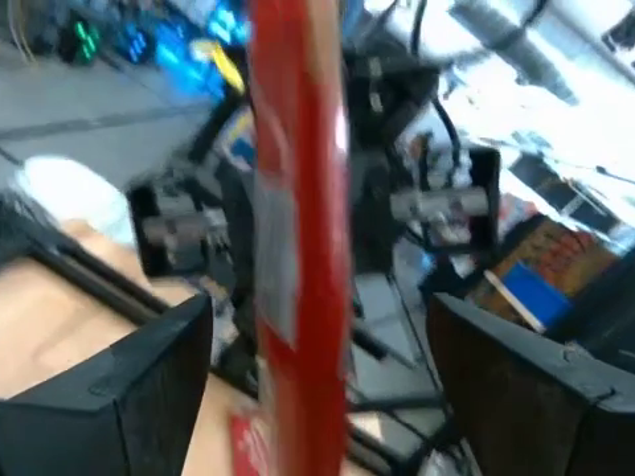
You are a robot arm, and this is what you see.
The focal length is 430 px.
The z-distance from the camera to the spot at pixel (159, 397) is 0.2 ft.
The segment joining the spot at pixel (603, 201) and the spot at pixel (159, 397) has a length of 16.2 ft.
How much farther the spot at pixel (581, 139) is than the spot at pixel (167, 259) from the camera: 12.9 ft.
